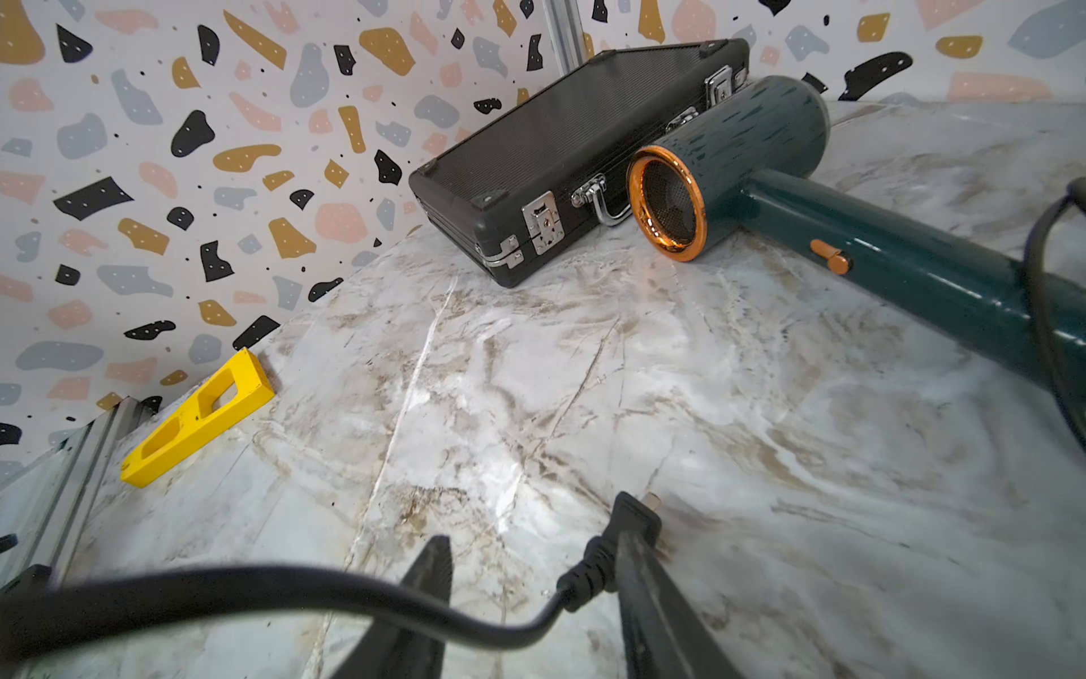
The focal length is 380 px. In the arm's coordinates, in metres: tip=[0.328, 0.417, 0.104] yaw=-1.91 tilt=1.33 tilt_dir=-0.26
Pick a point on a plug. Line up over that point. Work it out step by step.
Plug: at (590, 576)
Where the gripper would land: (608, 642)
Error right in the picture: about 0.003 m
Error up in the picture: about 0.009 m
Picture right, in the arm's axes = (cos(yaw), sin(yaw)) = (cos(-1.91), sin(-1.91)) = (-0.333, -0.943)
Picture up, in the arm's axes = (-sin(yaw), cos(yaw)) = (0.943, -0.333)
Move = error right * picture right + error up * picture up = 0.003 * (-0.333, -0.943) + 0.009 * (0.943, -0.333) = (0.007, -0.006) m
New position = tip + move = (0.328, 0.417) + (0.007, -0.006) = (0.335, 0.411) m
Distance to move = sqrt(0.007^2 + (-0.006)^2) = 0.009 m
Lined up before the move (within 0.02 m)? 0.009 < 0.02, so yes
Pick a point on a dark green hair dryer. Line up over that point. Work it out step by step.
Dark green hair dryer: at (718, 175)
Where the gripper would land: (608, 642)
Error right in the picture: about 0.106 m
Error up in the picture: about 0.188 m
Picture right, in the arm's axes = (cos(yaw), sin(yaw)) = (cos(-1.91), sin(-1.91)) = (-0.333, -0.943)
Picture up, in the arm's axes = (-sin(yaw), cos(yaw)) = (0.943, -0.333)
Move = error right * picture right + error up * picture up = 0.106 * (-0.333, -0.943) + 0.188 * (0.943, -0.333) = (0.142, -0.163) m
New position = tip + move = (0.328, 0.417) + (0.142, -0.163) = (0.470, 0.254) m
Distance to move = sqrt(0.142^2 + (-0.163)^2) = 0.216 m
Lined up before the move (within 0.02 m)? 0.216 >= 0.02, so no
